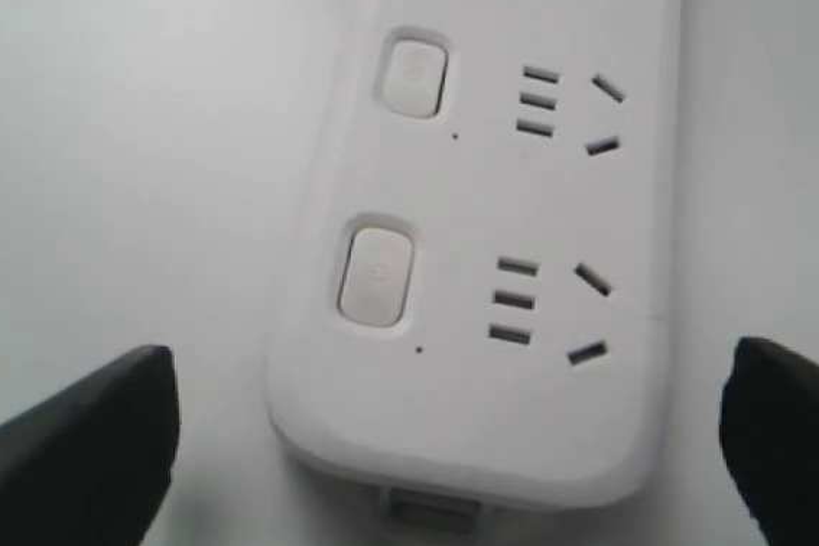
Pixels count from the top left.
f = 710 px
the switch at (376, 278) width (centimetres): 1.2
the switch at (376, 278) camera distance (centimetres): 12.4
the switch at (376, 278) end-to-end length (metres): 0.019
